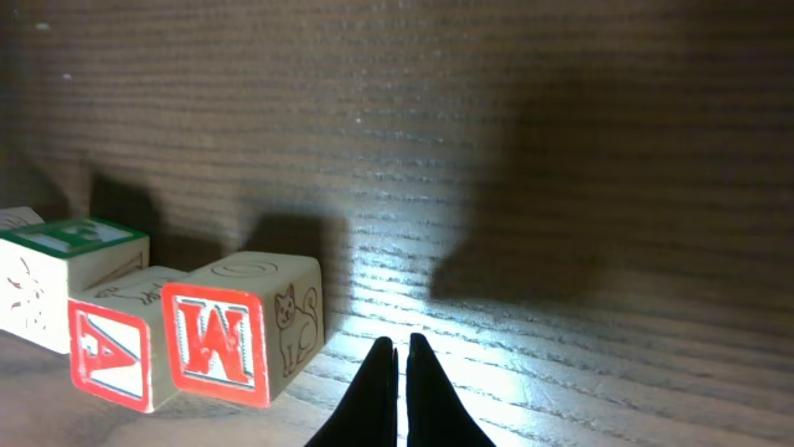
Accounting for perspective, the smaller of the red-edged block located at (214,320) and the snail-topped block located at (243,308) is the red-edged block.
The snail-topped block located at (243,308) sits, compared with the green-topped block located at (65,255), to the right in the photo.
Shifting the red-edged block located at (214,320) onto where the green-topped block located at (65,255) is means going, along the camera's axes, 5 centimetres to the left, 1 centimetre up and 2 centimetres forward.
